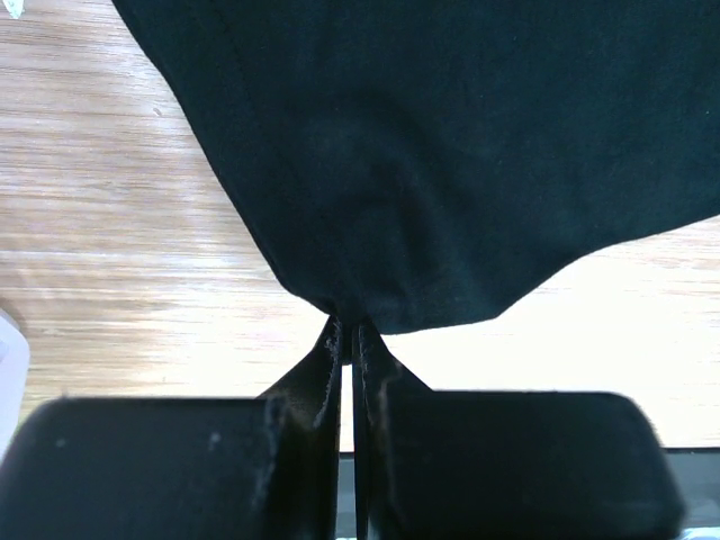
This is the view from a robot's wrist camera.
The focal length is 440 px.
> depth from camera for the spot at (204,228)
15.5 cm.
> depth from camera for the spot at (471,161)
14.3 cm.
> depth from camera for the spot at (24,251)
15.6 cm.
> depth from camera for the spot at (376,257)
16.2 cm.
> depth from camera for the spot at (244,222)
15.2 cm.
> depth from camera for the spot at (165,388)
20.8 cm.
